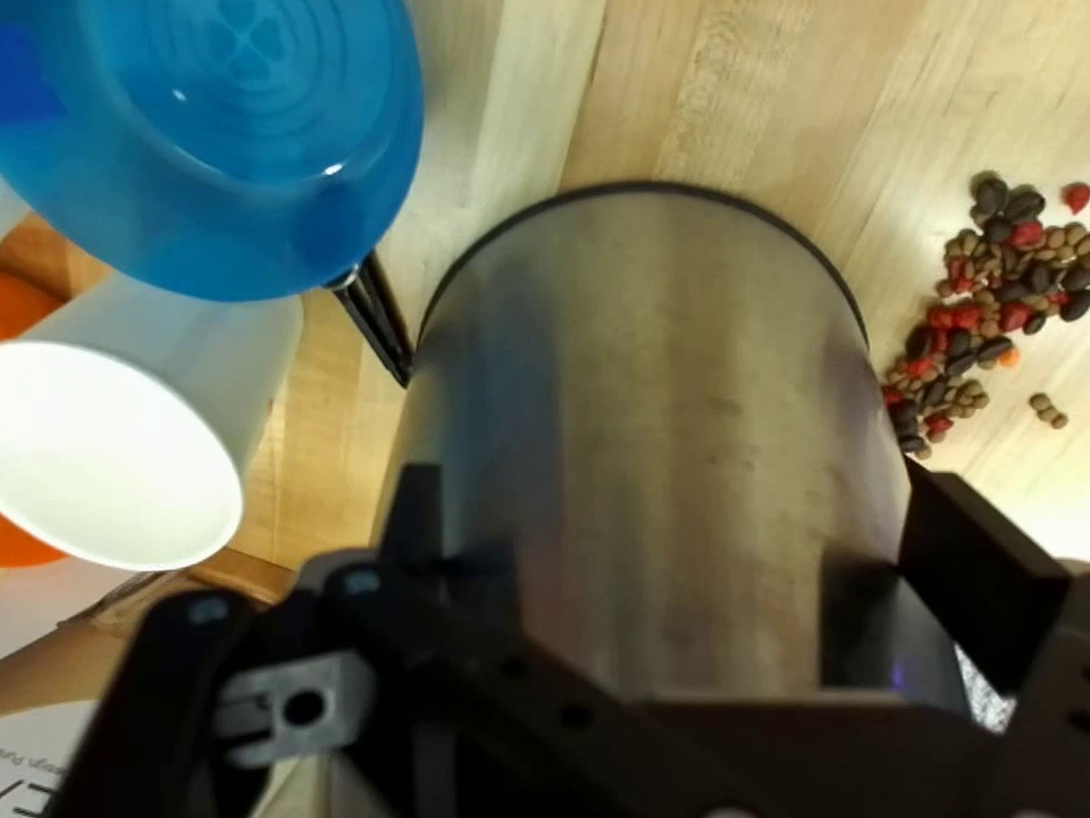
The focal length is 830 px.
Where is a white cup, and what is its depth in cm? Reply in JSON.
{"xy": [106, 412], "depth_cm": 20.9}
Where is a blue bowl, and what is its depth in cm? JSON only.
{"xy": [196, 126], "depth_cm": 25.3}
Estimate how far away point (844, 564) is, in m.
0.142
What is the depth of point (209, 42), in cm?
23.8
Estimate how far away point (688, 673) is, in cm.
11.9
